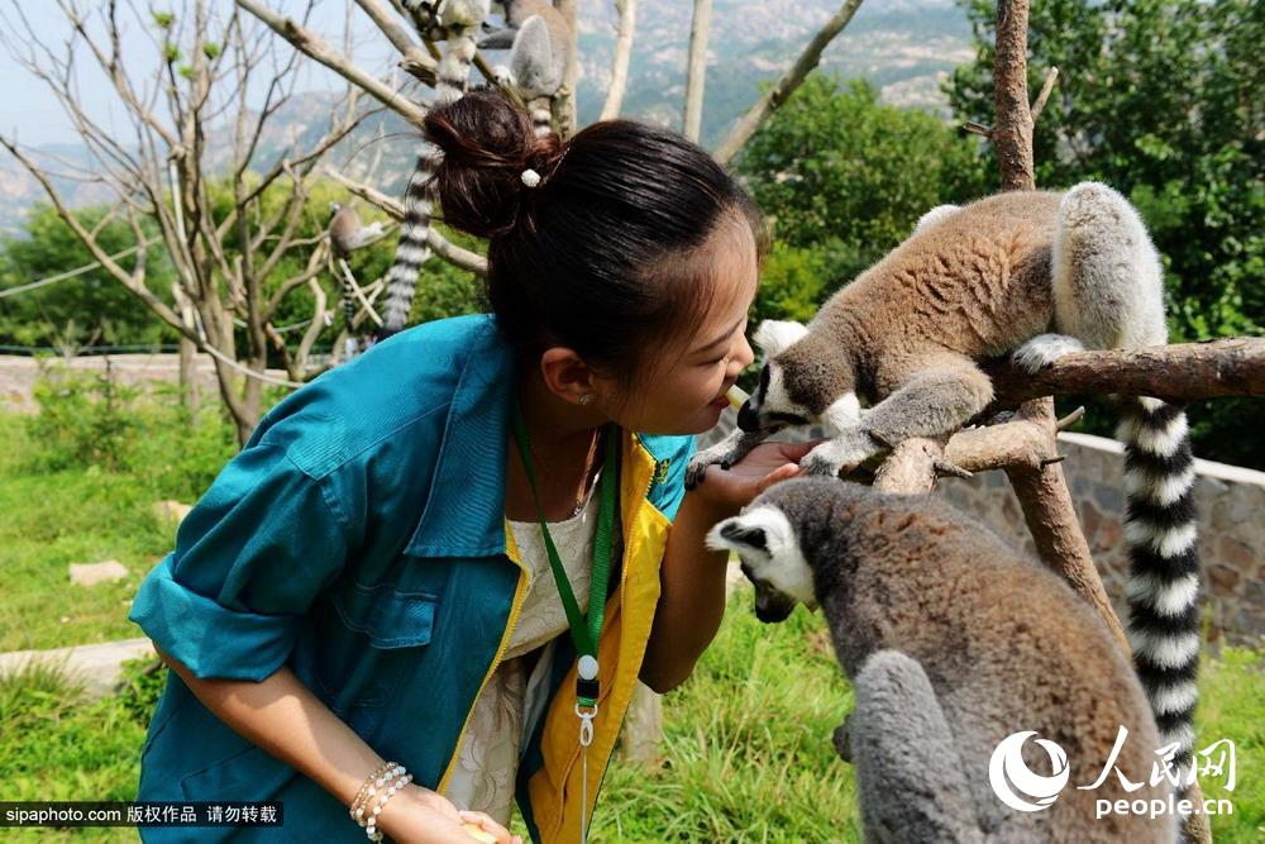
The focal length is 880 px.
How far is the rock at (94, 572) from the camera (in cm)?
592.6
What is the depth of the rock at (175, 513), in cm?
718.8
